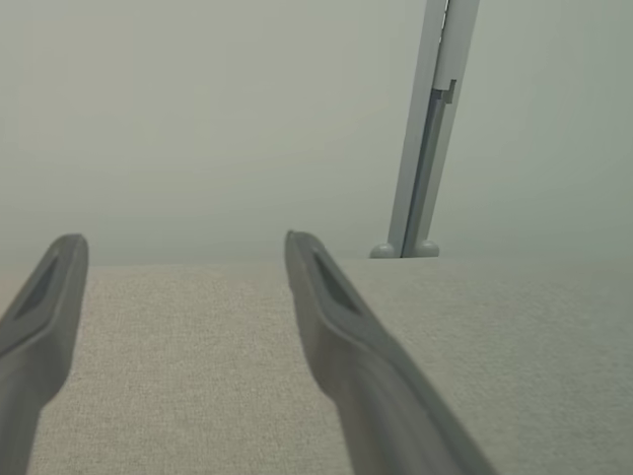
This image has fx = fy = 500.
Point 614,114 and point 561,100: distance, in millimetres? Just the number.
93
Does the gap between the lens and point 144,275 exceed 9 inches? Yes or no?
yes
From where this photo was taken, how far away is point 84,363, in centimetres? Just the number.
33
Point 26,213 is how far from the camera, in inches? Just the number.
26
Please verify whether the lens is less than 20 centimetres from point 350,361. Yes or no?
yes
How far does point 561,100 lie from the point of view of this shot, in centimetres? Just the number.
83
